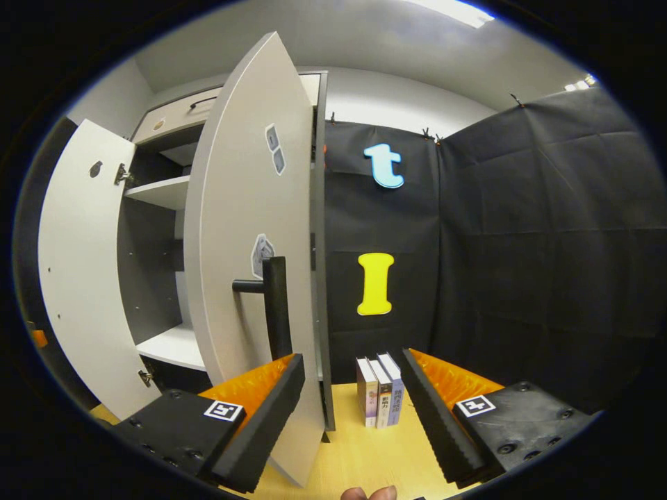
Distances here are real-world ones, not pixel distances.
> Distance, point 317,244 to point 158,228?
About 55.9 centimeters.
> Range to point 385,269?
About 97.3 centimeters.
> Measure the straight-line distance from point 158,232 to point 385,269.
About 91.2 centimeters.
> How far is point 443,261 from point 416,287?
About 20.2 centimeters.
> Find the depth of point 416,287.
About 100.0 centimeters.
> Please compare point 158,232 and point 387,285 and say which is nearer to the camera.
Point 158,232.
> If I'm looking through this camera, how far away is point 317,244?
About 34.4 centimeters.
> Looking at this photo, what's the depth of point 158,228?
About 53.1 centimeters.
